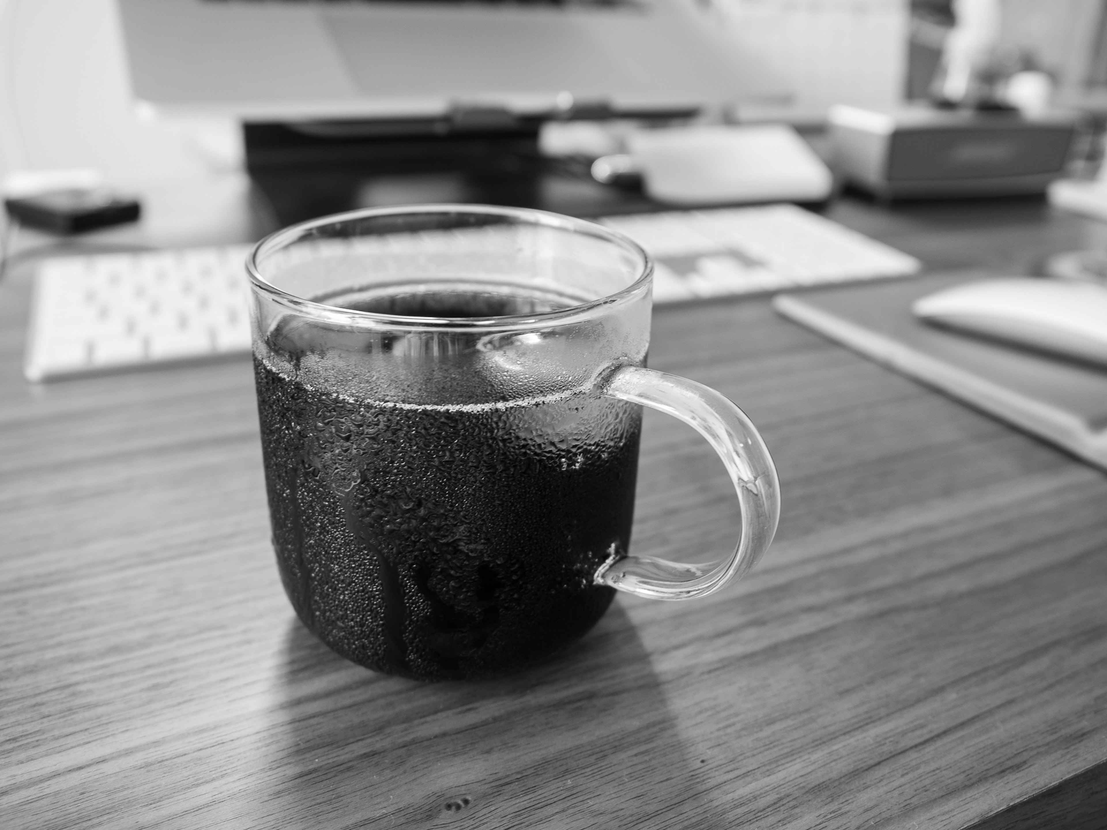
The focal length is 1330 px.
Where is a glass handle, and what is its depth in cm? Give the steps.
Pixel: (737, 466)
Edges: (700, 384), (702, 594)
Span in pixels = √((702 − 700)² + (594 − 384)²) = 210 px
Actual span ≈ 4.6 cm
Depth = focal length × actual span / span in pixels = 1330 × 4.6 / 210 = 29.1 cm
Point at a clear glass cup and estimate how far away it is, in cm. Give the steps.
Pixel: (468, 435)
Edges: (300, 227), (606, 608)
Span in pixels = √((606 − 300)² + (608 − 227)²) = 489 px
Actual span ≈ 11.2 cm
Depth = focal length × actual span / span in pixels = 1330 × 11.2 / 489 = 30.5 cm
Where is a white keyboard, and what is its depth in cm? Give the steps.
Pixel: (217, 284)
Edges: (31, 318), (908, 258)
Span in pixels = √((908 − 31)² + (318 − 258)²) = 879 px
Actual span ≈ 38.3 cm
Depth = focal length × actual span / span in pixels = 1330 × 38.3 / 879 = 58.0 cm
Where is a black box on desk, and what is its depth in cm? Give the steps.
Pixel: (949, 151)
Edges: (834, 148), (1068, 153)
Span in pixels = √((1068 − 834)² + (153 − 148)²) = 234 px
Actual span ≈ 15.2 cm
Depth = focal length × actual span / span in pixels = 1330 × 15.2 / 234 = 86.4 cm
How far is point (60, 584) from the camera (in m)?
0.359
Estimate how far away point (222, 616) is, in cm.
35.0
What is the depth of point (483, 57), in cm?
77.8
